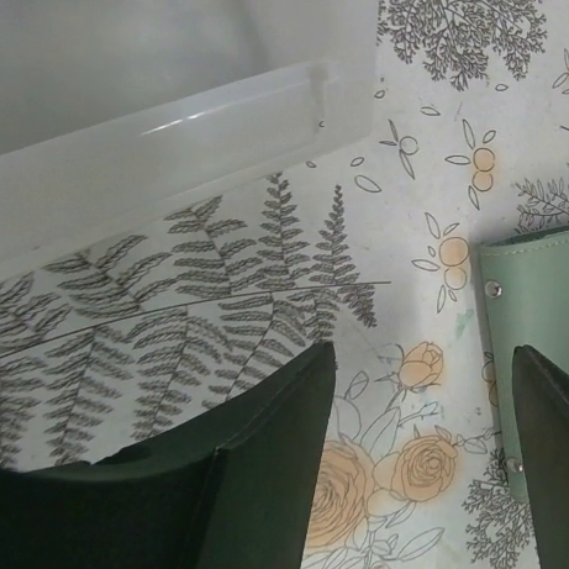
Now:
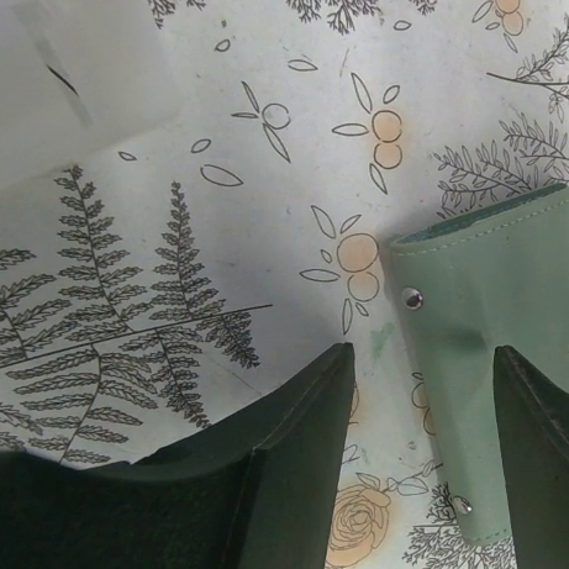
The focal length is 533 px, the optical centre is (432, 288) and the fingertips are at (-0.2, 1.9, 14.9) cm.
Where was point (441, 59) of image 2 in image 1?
[527, 114]
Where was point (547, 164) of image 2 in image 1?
out of view
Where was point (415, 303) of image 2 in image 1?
[495, 292]
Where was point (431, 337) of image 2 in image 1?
[502, 324]
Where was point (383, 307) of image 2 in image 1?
[468, 296]
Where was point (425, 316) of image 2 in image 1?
[500, 306]
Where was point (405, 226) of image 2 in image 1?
[490, 235]
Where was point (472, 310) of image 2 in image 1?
[535, 306]
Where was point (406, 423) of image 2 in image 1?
[476, 392]
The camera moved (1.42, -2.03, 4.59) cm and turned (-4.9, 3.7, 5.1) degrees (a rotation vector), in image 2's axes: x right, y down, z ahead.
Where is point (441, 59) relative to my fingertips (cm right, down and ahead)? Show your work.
Same point in image 1: (527, 114)
Lens distortion: small
With the camera's turn undone = (527, 114) rotated by (4.9, -3.7, -5.1) degrees = (476, 57)
Disparity in x = 476 - 441 = 35 px
Pixels from centre = 476 - 432 = 44 px
Depth = (focal length * move right - pixels from centre * move ahead) / disparity = (533 * 1.42 - 44 * 4.59) / 35 = (756.86 - 201.96) / 35 = 554.9 / 35 = 15.9 cm
Right of the camera = (x - centre x) * depth / focal length = (441 - 432) * 15.9 / 533 = 0.3 cm
Down from the camera = (y - centre y) * depth / focal length = (59 - 288) * 15.9 / 533 = -6.8 cm
Offset = (right, down, depth) - fingertips = (0.3, -6.8, 15.9) - (-0.2, 1.9, 14.9) = (0.5, -8.7, 1.0) cm
Would closing now pinch that exact spot? no
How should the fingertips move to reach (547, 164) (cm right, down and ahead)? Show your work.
Same point in image 1: out of view, so can't triangulate
Estimated depth: about 18.4 cm
Right of the camera = (x - centre x) * depth / focal length = (547 - 432) * 18.4 / 533 = 4.0 cm
Down from the camera = (y - centre y) * depth / focal length = (164 - 288) * 18.4 / 533 = -4.3 cm
Offset = (right, down, depth) - fingertips = (4.0, -4.3, 18.4) - (-0.2, 1.9, 14.9) = (4.2, -6.2, 3.5) cm
Would closing now pinch that exact spot? no
